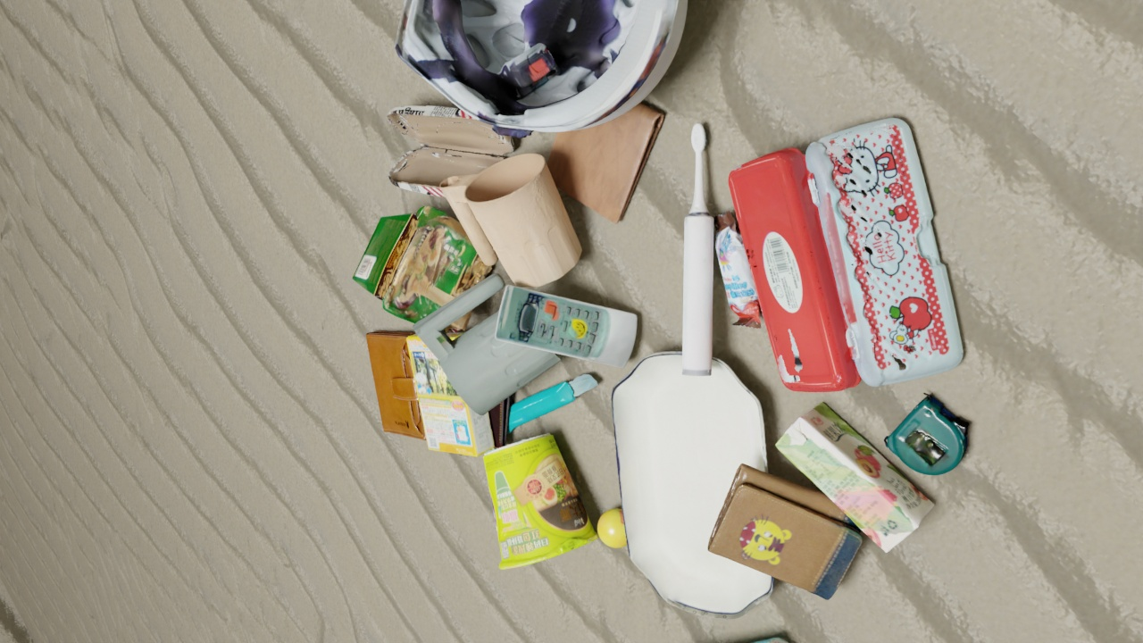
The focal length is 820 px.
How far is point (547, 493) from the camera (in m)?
0.826
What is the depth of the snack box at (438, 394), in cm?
93.7
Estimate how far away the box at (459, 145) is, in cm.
86.5
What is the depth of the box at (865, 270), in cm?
65.0
